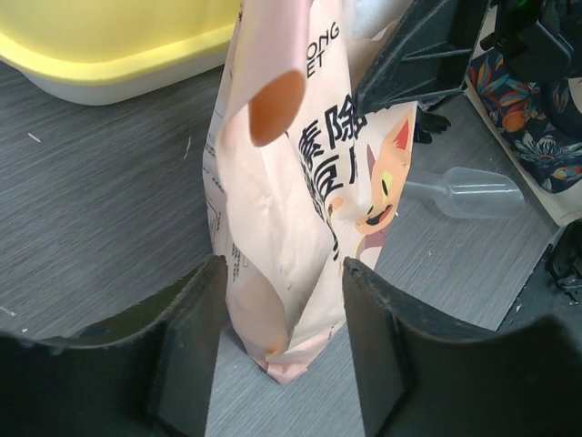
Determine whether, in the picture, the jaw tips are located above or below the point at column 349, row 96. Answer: Below
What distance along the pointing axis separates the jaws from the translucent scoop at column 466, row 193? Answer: 20.5 centimetres
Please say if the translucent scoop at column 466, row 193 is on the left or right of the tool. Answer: Right
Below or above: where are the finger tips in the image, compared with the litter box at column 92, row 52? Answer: Below
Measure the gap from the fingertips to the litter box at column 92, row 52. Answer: 19.2 centimetres
